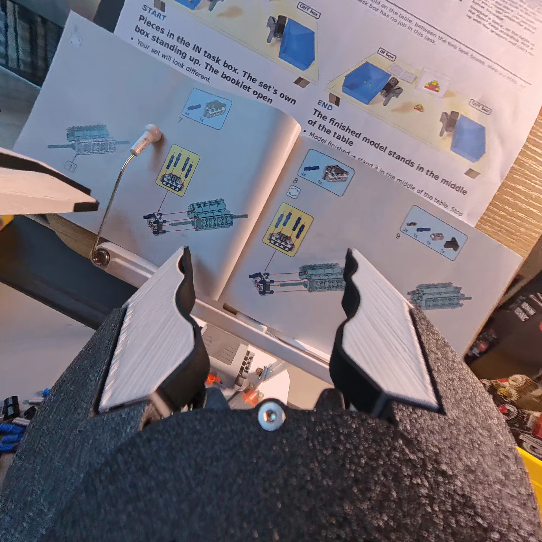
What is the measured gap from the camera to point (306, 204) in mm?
153

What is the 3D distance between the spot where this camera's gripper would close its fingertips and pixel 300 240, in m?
0.021

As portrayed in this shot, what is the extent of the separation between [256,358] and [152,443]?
0.302m

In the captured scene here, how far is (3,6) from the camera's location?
3308 millimetres

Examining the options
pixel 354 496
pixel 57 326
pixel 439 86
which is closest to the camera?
pixel 354 496

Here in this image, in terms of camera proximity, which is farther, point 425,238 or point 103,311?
point 103,311

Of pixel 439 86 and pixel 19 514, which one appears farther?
pixel 439 86

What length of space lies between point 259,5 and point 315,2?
0.038m

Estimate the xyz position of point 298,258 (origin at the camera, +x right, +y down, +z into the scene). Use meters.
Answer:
(0.019, -0.009, 0.155)

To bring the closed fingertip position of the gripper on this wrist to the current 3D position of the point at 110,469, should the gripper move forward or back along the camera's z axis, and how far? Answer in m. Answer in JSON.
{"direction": "back", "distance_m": 0.109}

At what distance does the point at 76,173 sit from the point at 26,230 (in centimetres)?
31.0

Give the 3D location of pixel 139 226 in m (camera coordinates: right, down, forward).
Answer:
(-0.092, -0.031, 0.159)

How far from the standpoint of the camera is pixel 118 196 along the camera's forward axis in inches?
6.26

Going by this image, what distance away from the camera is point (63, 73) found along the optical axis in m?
0.157

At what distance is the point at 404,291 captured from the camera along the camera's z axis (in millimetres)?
161

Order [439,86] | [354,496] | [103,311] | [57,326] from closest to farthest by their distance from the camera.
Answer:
[354,496] < [439,86] < [57,326] < [103,311]

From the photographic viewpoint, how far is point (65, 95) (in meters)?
0.158

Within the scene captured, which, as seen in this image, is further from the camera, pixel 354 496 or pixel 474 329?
pixel 474 329

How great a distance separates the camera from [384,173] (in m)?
0.158

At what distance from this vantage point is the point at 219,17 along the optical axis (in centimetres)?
15.2

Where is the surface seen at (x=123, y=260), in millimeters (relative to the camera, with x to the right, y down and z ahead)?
(-99, -7, 152)

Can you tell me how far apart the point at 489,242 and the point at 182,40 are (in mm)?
252

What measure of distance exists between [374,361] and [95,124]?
0.219 m

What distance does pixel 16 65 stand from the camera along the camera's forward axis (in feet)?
11.774

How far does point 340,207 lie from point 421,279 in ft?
0.251

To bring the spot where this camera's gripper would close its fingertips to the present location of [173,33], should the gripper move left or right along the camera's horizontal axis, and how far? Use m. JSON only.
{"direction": "left", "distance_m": 0.065}

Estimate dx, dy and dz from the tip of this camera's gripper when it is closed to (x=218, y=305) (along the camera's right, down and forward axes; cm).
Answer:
(-3.7, 3.9, 1.0)
